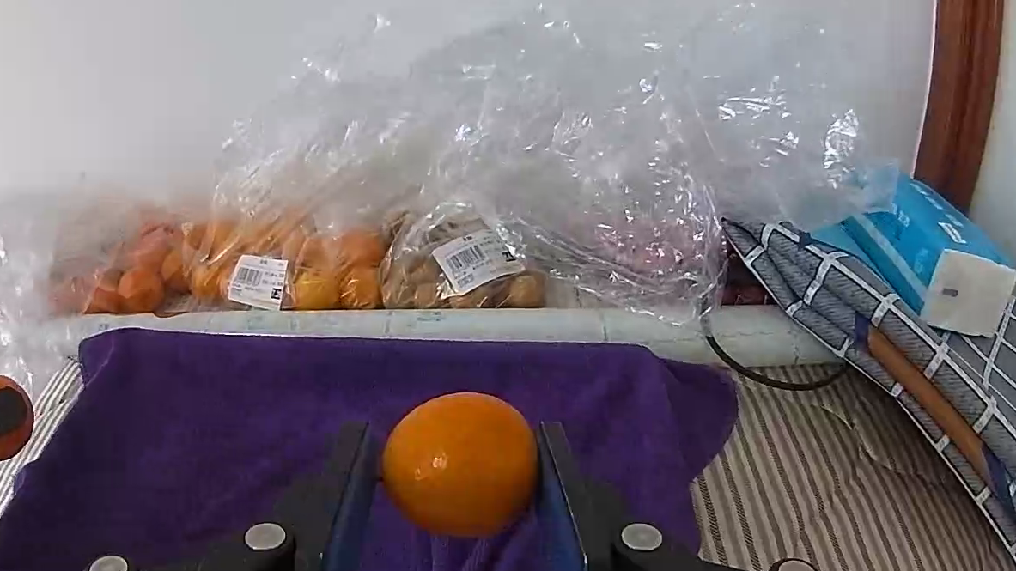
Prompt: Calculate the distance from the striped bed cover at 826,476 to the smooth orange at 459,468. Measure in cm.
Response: 23.8

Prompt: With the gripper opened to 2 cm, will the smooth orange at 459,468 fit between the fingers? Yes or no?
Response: No

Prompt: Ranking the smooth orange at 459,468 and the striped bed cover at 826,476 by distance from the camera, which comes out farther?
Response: striped bed cover

